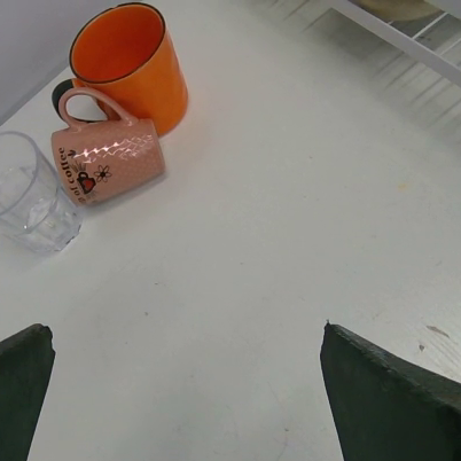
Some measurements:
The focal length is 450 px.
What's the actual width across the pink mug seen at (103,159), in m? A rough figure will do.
0.09 m
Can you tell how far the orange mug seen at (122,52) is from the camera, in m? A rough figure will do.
0.42 m
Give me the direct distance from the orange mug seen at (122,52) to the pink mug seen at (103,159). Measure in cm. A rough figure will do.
12 cm
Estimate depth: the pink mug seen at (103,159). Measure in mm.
379 mm
